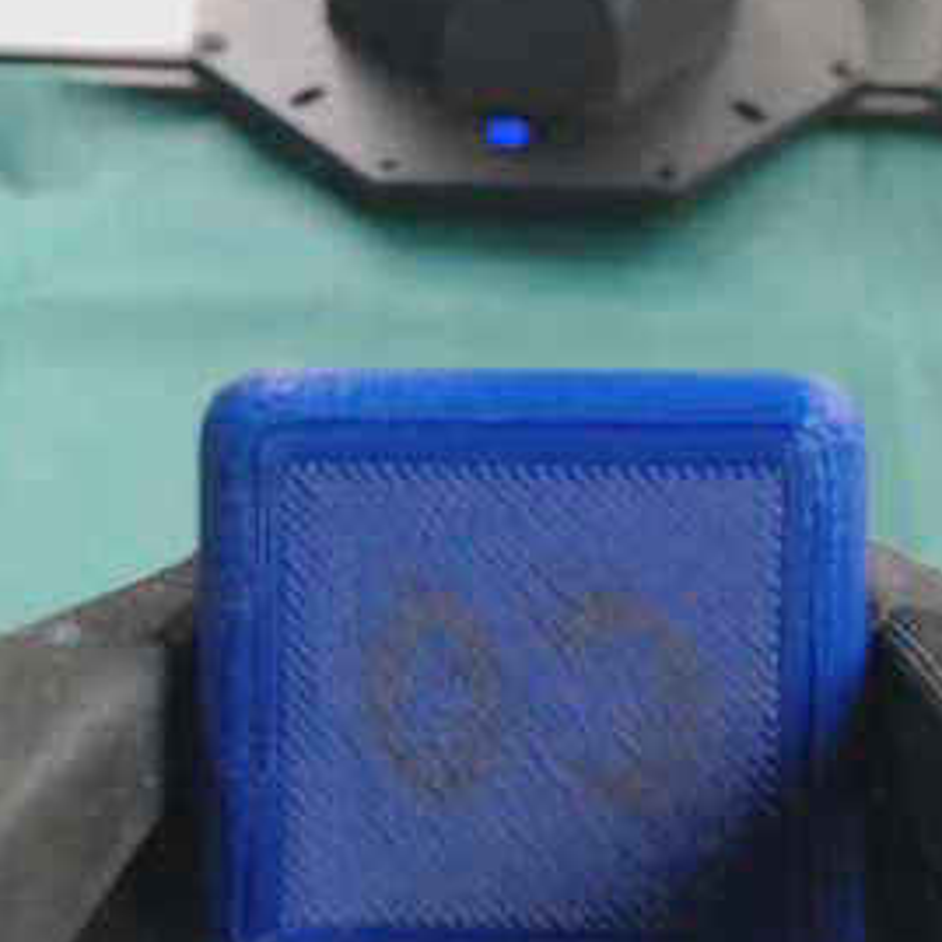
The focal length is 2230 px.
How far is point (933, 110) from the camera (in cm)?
65.4
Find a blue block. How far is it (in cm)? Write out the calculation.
Location: (541, 621)
Edge pixels: (204, 691), (859, 691)
Span in the image = 859 − 204 = 655 px
Physical span ≈ 3.8 cm
Depth = focal length × physical span / span in the image = 2230 × 3.8 / 655 = 12.9 cm
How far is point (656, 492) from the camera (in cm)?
12.5
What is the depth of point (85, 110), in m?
0.648
